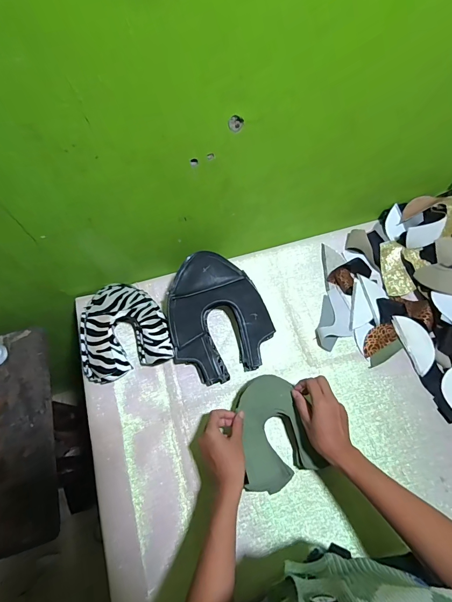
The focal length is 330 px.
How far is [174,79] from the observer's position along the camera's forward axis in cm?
36.2

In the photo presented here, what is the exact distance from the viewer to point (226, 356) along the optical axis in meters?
0.66

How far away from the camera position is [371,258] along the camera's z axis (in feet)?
2.33

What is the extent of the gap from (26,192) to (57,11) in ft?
0.75

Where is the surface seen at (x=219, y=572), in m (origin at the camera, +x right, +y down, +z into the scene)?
(-0.008, 0.327, 0.394)

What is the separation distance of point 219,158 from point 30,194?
0.27 meters

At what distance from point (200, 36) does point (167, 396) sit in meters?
0.55

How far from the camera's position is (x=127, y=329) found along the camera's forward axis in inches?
26.39

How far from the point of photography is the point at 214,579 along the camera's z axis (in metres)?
0.39

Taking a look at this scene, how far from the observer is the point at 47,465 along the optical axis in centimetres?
60.7

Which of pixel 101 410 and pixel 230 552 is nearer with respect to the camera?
pixel 230 552

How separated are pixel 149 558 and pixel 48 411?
0.32 metres

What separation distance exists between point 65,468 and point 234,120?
1275mm

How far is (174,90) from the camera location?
374mm

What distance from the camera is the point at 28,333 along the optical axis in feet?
2.28

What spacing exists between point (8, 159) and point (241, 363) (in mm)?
485

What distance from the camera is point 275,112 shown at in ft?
1.40

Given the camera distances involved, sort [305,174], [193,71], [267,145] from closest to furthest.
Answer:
[193,71]
[267,145]
[305,174]

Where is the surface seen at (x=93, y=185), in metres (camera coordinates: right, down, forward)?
(-0.187, -0.163, 0.461)

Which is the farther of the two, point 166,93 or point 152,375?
point 152,375

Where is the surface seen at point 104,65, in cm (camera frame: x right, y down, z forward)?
(-12.2, -23.8, 33.0)

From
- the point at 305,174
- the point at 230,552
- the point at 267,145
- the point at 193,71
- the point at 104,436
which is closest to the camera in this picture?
the point at 193,71

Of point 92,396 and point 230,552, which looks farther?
point 92,396
